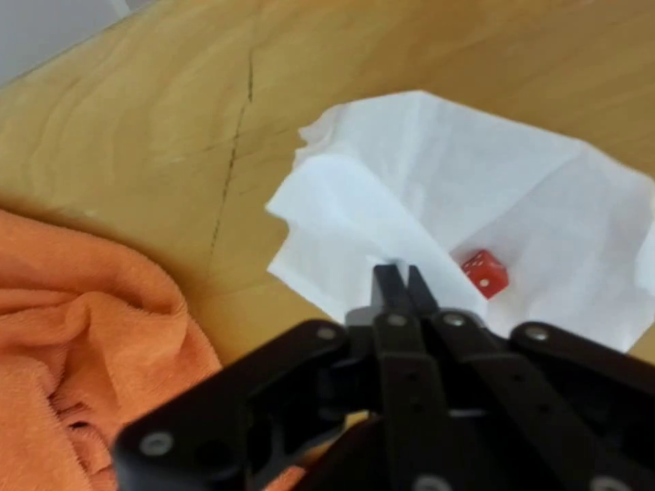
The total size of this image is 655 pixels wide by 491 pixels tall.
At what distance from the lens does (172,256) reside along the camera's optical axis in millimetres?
274

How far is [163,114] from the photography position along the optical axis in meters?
0.239

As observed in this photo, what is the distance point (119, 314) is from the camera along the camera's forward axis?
0.828ft

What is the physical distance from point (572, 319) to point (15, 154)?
295mm

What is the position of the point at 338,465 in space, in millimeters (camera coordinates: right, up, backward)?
(2, -37, -84)

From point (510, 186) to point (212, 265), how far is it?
0.155 meters

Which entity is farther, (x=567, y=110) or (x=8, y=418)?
(x=8, y=418)

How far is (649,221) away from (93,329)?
0.267 meters

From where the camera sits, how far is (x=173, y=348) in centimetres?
26.7

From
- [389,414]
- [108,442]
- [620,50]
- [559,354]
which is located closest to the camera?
[389,414]

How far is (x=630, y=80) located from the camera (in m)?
0.196

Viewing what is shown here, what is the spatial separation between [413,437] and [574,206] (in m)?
0.171

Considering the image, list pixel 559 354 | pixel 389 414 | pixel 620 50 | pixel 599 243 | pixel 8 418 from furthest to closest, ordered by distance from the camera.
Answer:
pixel 8 418
pixel 599 243
pixel 620 50
pixel 559 354
pixel 389 414

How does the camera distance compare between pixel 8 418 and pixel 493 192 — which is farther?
pixel 8 418

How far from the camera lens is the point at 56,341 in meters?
0.270

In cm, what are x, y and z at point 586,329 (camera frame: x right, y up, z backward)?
(11.5, -3.8, -22.9)

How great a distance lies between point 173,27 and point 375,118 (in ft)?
0.325

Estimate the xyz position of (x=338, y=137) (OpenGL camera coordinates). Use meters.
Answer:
(0.004, 0.046, -0.215)

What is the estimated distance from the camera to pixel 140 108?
9.47 inches

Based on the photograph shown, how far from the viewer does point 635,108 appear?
199 millimetres

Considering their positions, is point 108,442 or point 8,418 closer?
point 8,418

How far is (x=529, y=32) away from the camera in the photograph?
0.195 m

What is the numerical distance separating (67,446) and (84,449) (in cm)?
2.3
